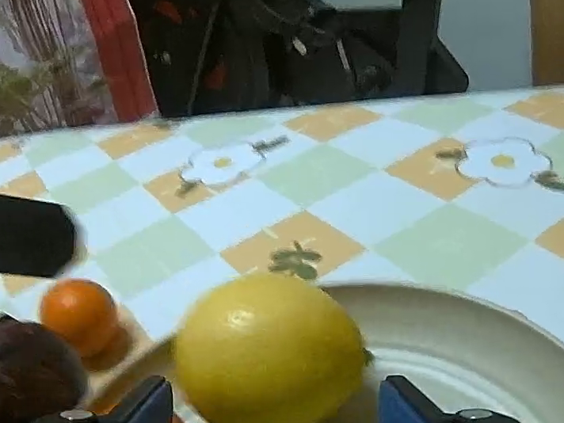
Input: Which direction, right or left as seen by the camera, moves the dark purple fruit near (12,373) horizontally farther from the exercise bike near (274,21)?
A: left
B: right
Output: A
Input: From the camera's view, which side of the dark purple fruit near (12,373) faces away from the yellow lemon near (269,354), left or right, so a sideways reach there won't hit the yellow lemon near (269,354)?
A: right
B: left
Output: B
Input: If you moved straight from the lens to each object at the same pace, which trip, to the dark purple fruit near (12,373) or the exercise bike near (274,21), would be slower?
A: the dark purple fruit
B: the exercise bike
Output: B
